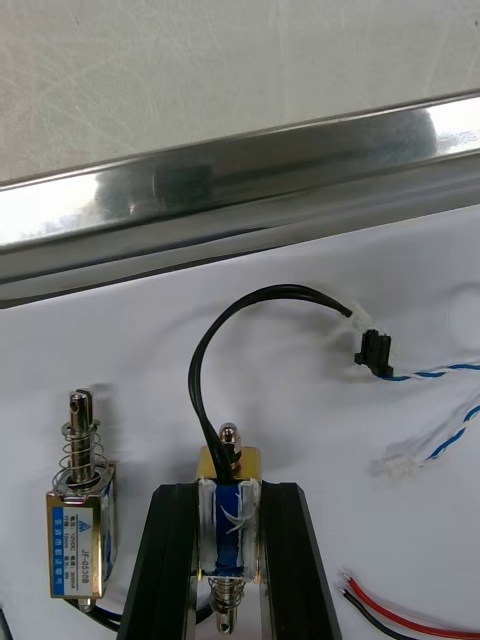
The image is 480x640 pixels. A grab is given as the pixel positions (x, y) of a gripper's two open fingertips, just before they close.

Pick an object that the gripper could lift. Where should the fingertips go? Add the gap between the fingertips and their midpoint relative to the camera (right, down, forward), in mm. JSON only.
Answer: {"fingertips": [[12, 486], [154, 478]], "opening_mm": 37, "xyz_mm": [-40, 47, 106]}

